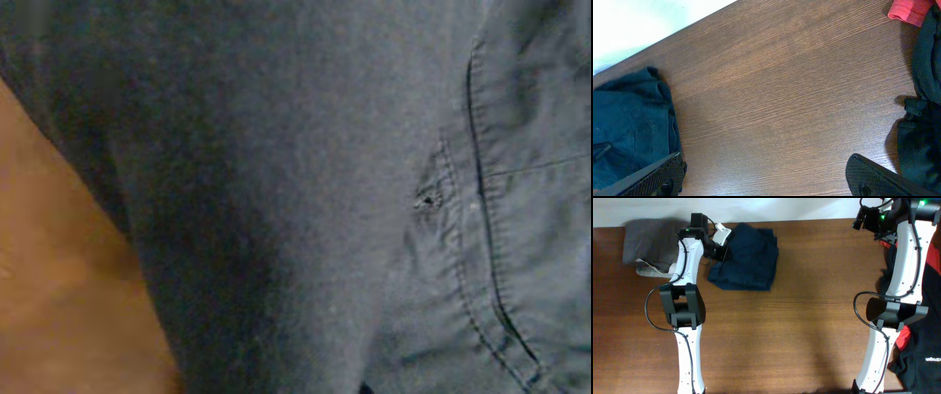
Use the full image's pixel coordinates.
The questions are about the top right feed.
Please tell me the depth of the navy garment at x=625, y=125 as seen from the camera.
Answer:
41.1 cm.
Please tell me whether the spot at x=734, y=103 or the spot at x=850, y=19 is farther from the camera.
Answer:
The spot at x=734, y=103.
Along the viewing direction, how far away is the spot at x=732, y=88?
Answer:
36.4 cm.
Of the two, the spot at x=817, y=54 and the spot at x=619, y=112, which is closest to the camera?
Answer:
The spot at x=817, y=54.
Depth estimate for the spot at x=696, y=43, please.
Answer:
38.6 cm.
